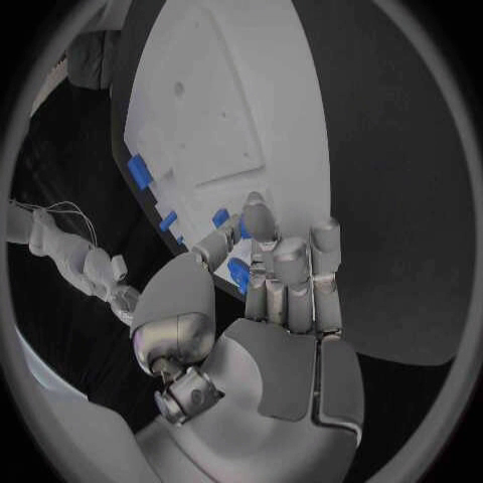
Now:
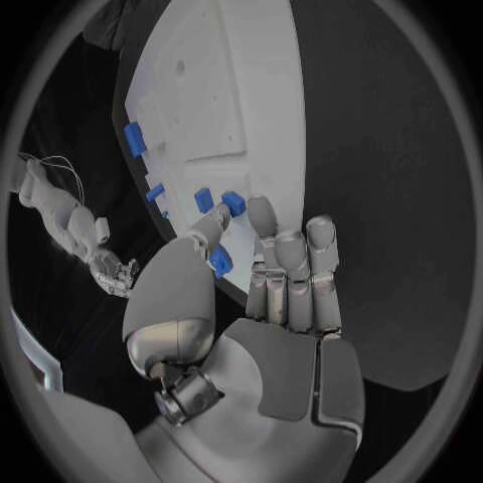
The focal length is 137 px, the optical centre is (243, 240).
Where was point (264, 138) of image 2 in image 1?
[282, 148]
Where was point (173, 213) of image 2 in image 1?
[189, 238]
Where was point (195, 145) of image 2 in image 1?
[207, 168]
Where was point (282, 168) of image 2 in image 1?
[305, 176]
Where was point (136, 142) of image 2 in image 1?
[141, 174]
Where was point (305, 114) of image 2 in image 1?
[323, 115]
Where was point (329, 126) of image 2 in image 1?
[349, 124]
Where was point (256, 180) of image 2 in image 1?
[277, 193]
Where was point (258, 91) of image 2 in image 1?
[269, 99]
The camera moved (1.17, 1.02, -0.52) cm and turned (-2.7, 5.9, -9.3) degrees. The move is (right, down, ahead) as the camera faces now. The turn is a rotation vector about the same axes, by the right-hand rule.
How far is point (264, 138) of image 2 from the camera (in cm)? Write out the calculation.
In image 1: (282, 148)
Lens distortion: too large to triangulate
Estimated depth ≈ 9.4 cm
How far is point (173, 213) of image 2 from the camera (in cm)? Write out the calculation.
In image 1: (189, 238)
Lens distortion: too large to triangulate
Estimated depth ≈ 30.4 cm
